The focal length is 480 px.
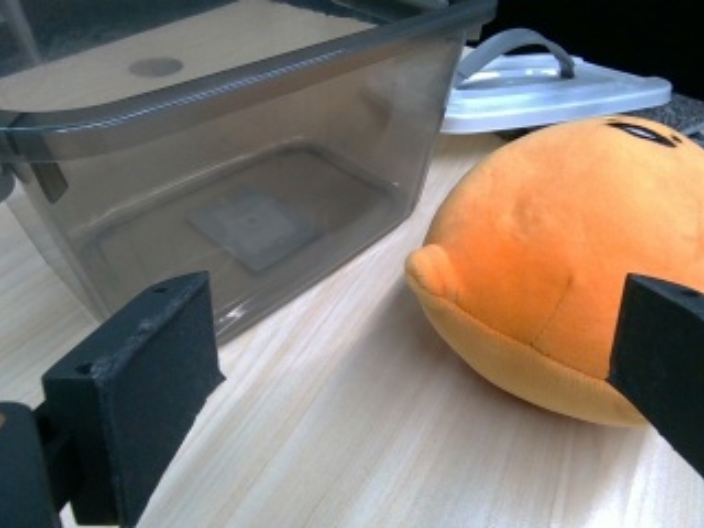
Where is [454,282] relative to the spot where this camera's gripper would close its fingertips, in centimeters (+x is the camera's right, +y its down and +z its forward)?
(2.3, -0.1, 6.2)

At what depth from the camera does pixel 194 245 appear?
184mm

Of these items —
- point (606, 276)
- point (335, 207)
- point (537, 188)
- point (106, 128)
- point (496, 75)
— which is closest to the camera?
point (106, 128)

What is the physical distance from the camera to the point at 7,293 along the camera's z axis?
0.25m

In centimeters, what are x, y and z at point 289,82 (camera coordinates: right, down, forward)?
(-2.1, -6.0, 16.0)

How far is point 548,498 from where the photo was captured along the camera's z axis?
0.596ft

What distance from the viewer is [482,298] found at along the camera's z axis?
16.9 centimetres

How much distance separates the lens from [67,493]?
0.06 metres

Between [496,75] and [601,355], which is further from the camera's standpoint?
[496,75]

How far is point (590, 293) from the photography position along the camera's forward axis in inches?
5.97

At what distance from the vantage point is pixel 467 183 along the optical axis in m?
0.20

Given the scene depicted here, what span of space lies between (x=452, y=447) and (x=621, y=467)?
70 mm

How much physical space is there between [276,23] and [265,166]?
0.522 ft

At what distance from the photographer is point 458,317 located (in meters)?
0.17

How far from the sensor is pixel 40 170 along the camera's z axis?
0.13 m

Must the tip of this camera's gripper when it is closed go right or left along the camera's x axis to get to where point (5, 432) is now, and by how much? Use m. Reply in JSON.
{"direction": "left", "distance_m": 0.056}

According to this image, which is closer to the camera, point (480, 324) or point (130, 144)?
point (130, 144)

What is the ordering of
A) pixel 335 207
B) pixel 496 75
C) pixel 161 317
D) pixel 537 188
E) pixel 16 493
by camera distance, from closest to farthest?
pixel 16 493 → pixel 161 317 → pixel 537 188 → pixel 335 207 → pixel 496 75

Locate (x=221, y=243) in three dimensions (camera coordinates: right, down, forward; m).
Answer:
(-0.052, -0.008, 0.192)

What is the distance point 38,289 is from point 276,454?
158 millimetres

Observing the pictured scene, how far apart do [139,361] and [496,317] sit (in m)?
0.13

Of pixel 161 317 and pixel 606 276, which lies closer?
pixel 161 317

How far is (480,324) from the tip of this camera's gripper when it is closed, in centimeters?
6.8

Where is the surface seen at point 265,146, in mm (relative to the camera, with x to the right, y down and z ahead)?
(-32, -44, 181)

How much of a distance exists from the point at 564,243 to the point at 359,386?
0.358 feet

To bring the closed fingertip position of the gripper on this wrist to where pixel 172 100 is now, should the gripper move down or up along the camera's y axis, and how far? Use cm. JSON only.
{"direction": "up", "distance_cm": 5.3}

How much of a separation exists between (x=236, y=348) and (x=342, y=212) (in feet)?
0.28
